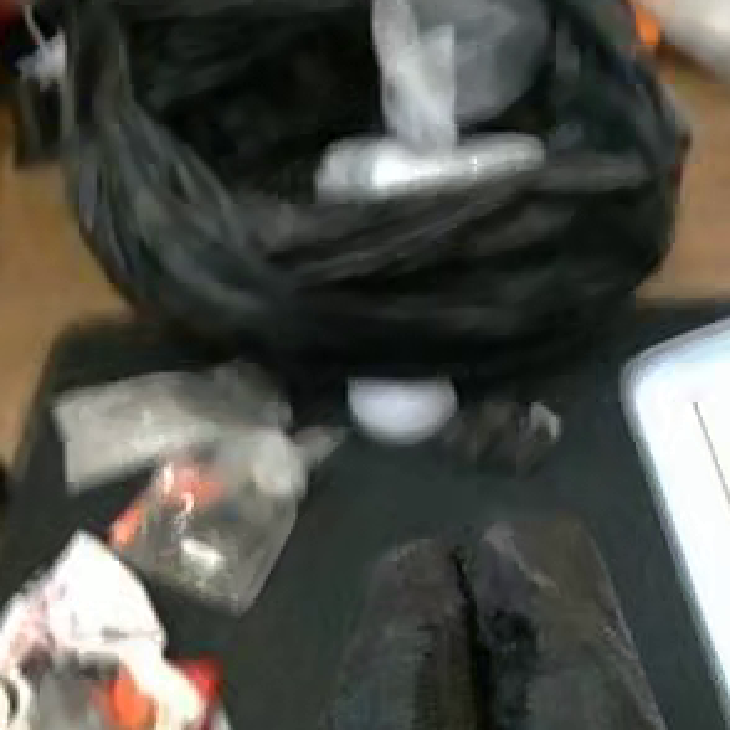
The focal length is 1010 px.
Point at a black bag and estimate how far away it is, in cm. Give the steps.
Location: (217, 31)
Edges: (72, 186), (656, 82)
Size in pixels = sqrt((656 - 72)**2 + (186 - 82)**2) = 593 px
Real size ~ 49.9 cm
Distance from the camera = focal length * real size / size in pixels = 1010 * 49.9 / 593 = 85.0 cm
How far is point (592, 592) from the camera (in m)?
0.079
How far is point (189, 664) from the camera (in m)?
0.815
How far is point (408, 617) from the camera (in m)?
0.079
